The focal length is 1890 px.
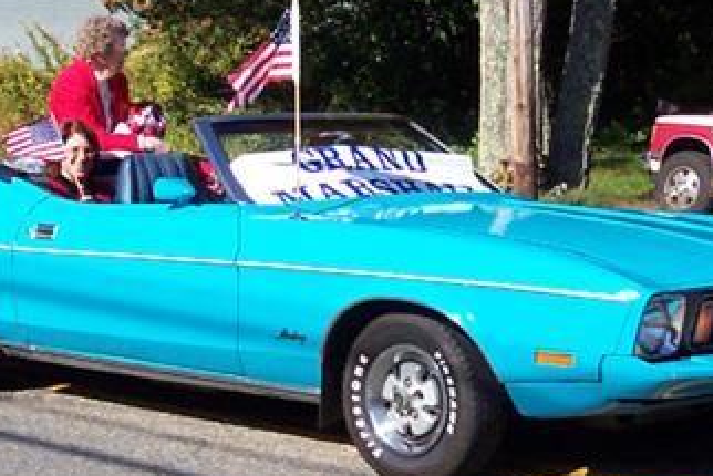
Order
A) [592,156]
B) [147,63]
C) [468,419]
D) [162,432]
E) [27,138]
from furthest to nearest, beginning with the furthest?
[147,63]
[592,156]
[27,138]
[162,432]
[468,419]

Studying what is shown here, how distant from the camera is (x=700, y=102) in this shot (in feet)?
93.9

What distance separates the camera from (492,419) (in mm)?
6841

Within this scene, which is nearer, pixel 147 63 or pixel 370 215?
pixel 370 215

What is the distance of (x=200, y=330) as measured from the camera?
7708mm

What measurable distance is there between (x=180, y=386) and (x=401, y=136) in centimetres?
155

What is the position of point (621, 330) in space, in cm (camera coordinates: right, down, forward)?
(91, 32, 653)

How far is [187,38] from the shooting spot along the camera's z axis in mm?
31969

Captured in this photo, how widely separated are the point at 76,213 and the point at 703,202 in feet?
40.2

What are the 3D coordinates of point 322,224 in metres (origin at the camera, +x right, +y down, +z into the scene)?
(-0.13, -0.05, 7.36)

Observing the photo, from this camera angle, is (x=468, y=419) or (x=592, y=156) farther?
(x=592, y=156)

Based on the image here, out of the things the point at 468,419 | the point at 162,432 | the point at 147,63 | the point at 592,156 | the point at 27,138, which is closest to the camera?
the point at 468,419

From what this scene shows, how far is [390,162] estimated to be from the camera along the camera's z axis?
8.45 meters

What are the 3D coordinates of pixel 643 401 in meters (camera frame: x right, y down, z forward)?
(1.01, 0.57, 6.65)

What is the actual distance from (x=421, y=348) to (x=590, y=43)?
54.3 feet

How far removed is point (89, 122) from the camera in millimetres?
9298

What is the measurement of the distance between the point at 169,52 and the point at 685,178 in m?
14.2

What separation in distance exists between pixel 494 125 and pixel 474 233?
48.7 ft

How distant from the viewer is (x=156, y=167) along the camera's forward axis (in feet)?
27.3

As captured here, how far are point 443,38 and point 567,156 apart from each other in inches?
328

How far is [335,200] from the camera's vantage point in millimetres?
7918

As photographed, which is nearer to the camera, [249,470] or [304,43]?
[249,470]

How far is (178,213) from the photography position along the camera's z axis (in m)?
7.90
